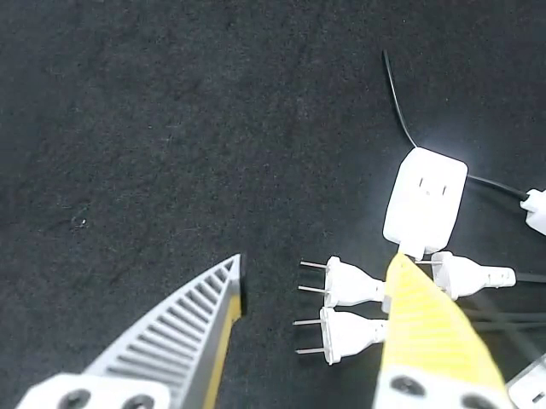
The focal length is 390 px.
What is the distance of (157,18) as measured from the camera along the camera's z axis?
0.24m

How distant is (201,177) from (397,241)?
0.11 metres

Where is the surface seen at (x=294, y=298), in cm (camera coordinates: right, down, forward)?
(1.5, 4.8, 19.0)

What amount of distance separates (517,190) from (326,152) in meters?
0.11

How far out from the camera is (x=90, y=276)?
0.625ft

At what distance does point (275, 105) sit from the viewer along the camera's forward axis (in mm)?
226

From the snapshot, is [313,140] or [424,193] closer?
[424,193]

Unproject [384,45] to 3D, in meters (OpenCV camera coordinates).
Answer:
(0.075, -0.097, 0.243)

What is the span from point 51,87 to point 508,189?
0.26m

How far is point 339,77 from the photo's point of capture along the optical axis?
234mm

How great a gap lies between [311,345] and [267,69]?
0.16 metres

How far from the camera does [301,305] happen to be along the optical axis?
18.9cm

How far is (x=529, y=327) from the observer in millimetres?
188

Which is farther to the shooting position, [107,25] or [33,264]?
[107,25]

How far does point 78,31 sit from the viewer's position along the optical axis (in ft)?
0.78

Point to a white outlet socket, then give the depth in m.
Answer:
(424, 200), 0.190 m

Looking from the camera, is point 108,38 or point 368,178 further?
point 108,38

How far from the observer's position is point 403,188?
0.19 m

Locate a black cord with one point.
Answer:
(397, 98)
